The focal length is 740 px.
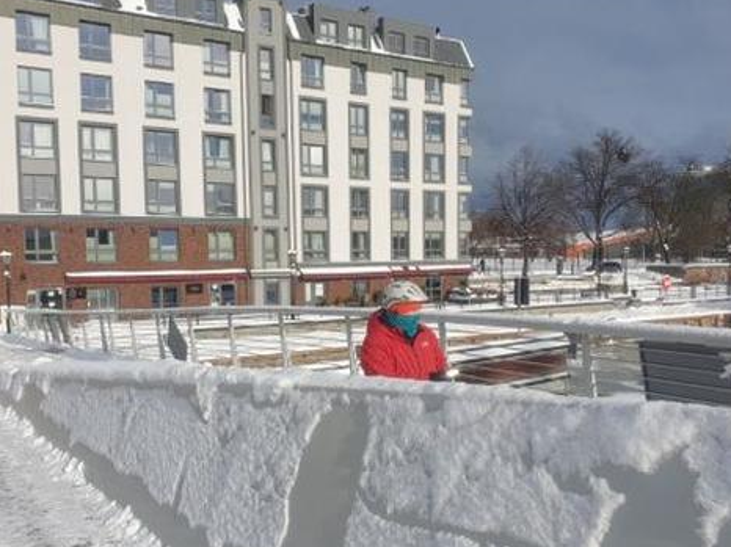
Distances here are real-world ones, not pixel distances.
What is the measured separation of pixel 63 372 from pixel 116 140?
37.7 meters

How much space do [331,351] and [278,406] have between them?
1684cm

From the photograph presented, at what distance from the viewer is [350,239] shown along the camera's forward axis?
50.0 meters

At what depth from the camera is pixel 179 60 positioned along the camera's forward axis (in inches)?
1746

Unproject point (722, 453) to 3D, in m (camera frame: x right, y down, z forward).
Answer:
(1.10, 0.55, 2.22)

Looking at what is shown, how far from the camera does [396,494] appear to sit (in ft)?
10.3

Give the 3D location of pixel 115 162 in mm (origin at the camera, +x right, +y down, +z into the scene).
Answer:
(-13983, -6211, 42358)

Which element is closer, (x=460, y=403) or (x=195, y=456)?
(x=460, y=403)

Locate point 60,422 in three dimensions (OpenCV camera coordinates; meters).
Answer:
(-2.85, 1.40, 7.01)

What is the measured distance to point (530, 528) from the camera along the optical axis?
259cm

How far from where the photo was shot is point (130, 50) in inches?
1682

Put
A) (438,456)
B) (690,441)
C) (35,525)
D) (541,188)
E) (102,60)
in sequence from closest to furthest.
1. (690,441)
2. (438,456)
3. (35,525)
4. (102,60)
5. (541,188)

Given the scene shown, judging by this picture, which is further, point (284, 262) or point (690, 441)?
point (284, 262)

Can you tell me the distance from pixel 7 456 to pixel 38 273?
35.9 m

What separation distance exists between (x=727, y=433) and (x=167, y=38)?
45.8m

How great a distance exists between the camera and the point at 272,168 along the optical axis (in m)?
47.9

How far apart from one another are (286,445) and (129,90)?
4246 centimetres

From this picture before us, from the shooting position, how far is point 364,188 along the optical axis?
1983 inches

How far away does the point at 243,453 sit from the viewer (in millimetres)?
4131

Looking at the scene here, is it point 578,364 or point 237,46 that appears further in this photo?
point 237,46

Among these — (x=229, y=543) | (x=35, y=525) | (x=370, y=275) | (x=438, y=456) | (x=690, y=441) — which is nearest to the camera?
(x=690, y=441)

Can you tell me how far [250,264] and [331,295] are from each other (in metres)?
5.72

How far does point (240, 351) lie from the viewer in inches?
749
